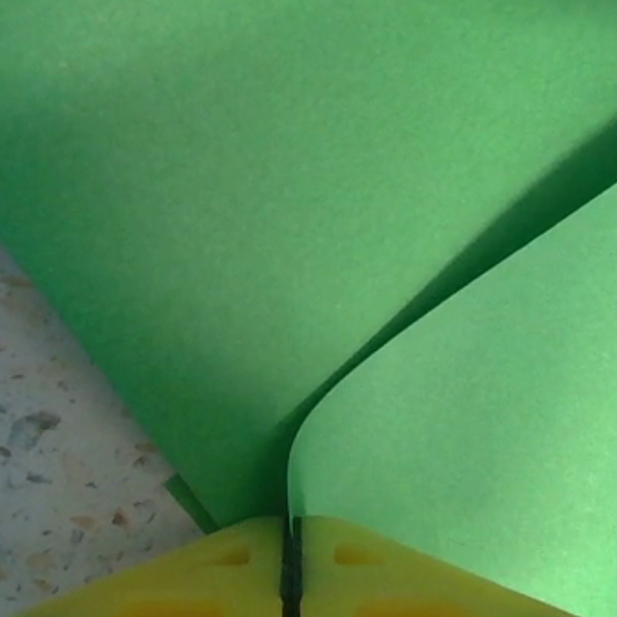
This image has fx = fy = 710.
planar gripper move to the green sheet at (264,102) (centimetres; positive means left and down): (0, -5)
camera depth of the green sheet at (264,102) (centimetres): 8
